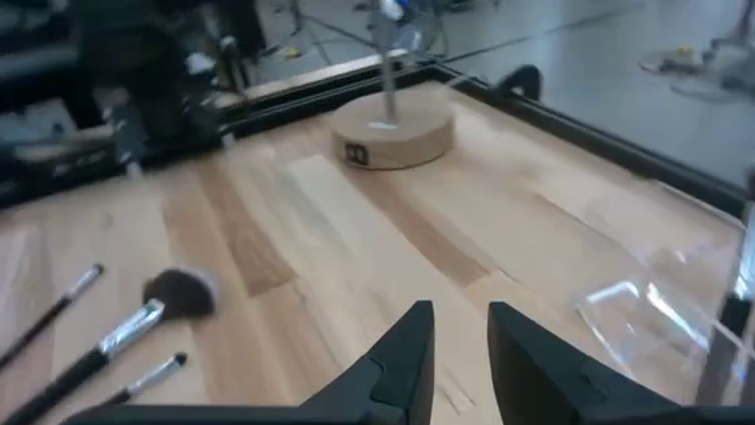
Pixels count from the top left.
Input: remaining gripper advance to the thin dark-handled brush located at <88, 279>?
Output: ~224 millimetres
Input: State whether the thin dark-handled brush located at <88, 279> appears left or right of the gripper.
Output: left
